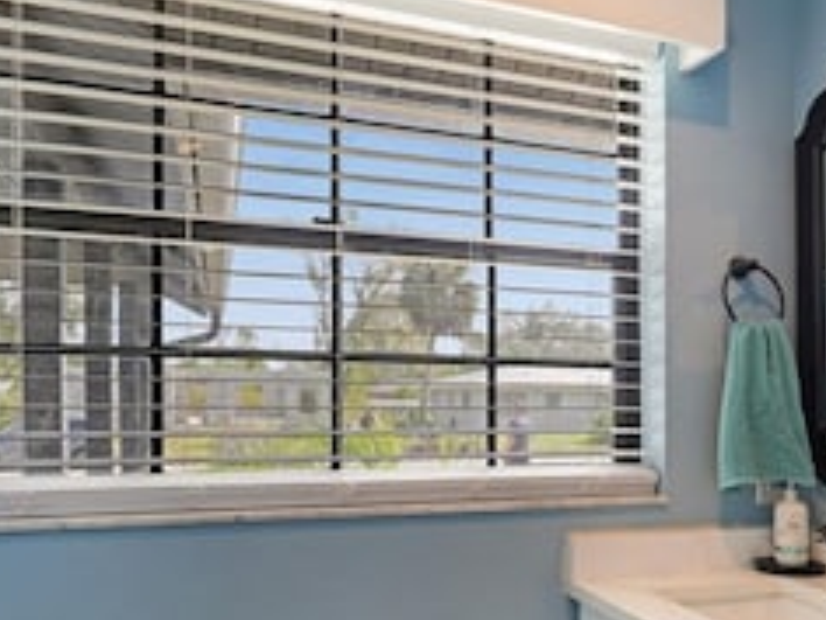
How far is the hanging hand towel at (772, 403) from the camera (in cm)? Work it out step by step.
Edge pixels: (764, 316), (768, 488)
Physical size ≈ 35.6 cm
Size in the image = √((768 - 764)² + (488 - 316)²) = 172 px
Focal length ≈ 770 px
Distance from the camera = focal length · physical size / size in the image = 770 · 35.6 / 172 = 159.4 cm
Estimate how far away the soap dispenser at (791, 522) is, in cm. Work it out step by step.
Edge pixels: (791, 486), (791, 568)
Physical size ≈ 17.3 cm
Size in the image = 568 - 486 = 82 px
Distance from the camera = focal length · physical size / size in the image = 770 · 17.3 / 82 = 162.5 cm
